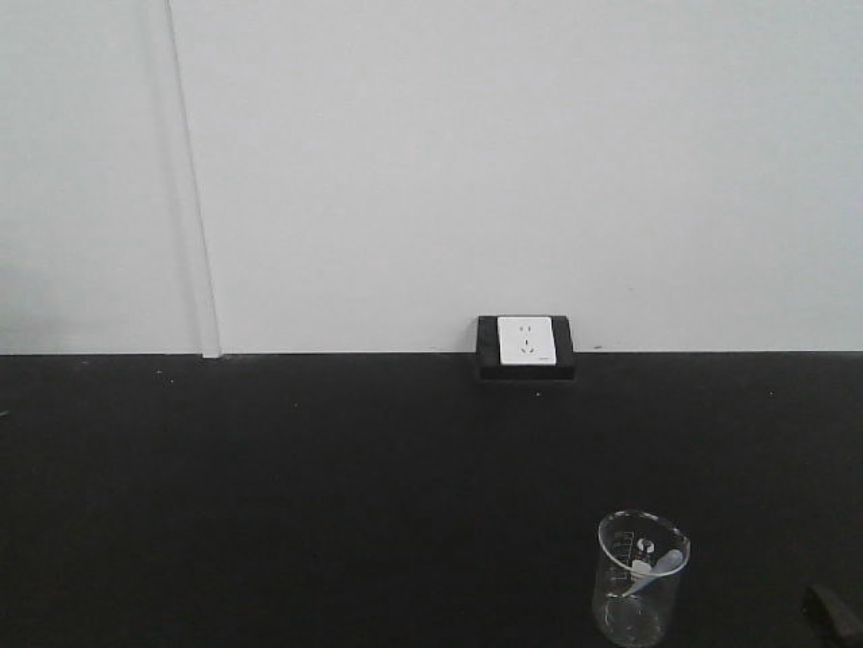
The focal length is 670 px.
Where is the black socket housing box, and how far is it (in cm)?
(509, 347), 102.7 cm
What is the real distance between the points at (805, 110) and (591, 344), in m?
0.467
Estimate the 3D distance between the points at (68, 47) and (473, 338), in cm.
72.5
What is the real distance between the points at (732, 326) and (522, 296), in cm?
36.0
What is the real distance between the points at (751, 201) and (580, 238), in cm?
26.8
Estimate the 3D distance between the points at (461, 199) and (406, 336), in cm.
24.4
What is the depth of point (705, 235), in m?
1.038
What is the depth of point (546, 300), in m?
1.070
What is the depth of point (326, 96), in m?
0.935
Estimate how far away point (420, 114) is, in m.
0.944
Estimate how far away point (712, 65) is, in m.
0.926
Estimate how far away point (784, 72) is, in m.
0.929
